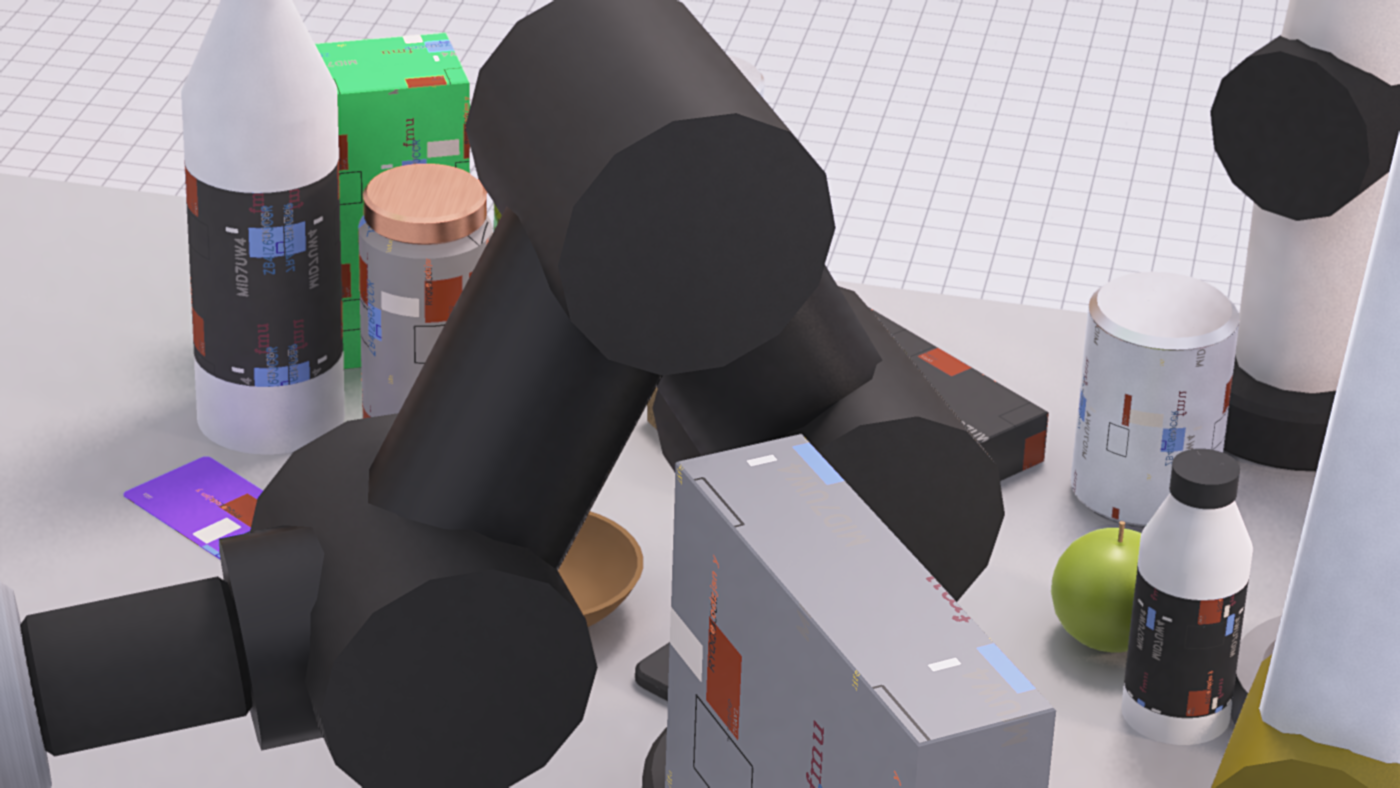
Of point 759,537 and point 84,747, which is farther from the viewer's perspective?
point 84,747

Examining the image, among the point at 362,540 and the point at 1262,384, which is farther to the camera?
the point at 1262,384

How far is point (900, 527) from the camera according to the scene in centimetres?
138.3

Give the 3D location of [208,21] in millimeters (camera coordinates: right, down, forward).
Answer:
(-563, -427, 4019)

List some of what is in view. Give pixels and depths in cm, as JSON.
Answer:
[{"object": "can", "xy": [1149, 388], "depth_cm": 170.4}]

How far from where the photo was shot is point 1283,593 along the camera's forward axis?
1704 mm

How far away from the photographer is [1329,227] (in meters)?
1.751

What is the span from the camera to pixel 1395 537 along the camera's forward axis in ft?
4.017

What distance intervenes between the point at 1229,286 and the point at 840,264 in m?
0.395

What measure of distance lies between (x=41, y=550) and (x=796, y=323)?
1.696ft

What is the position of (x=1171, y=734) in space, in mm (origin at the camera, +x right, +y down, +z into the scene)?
(214, 155, 1593)

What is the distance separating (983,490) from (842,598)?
0.778 ft

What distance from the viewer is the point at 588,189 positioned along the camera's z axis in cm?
125.5

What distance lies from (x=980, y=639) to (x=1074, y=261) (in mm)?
2474

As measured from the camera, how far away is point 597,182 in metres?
1.255

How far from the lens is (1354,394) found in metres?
1.216

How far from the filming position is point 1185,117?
3.885 m

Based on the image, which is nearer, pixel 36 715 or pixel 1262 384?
pixel 36 715
